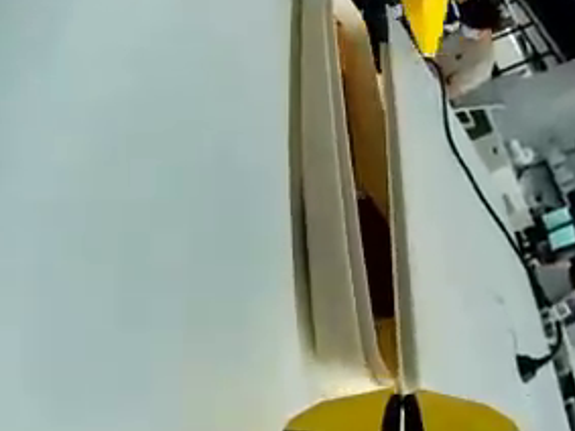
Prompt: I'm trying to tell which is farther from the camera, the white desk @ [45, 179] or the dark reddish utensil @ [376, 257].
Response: the dark reddish utensil

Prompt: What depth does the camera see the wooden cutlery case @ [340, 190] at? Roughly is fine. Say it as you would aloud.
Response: sixteen centimetres

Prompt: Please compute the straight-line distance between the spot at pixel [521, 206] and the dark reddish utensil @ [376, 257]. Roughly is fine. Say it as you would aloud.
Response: three hundred eighty-eight centimetres

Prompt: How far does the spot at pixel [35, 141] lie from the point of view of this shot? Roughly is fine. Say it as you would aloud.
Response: eight centimetres

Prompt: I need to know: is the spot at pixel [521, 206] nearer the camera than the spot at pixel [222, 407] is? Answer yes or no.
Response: no

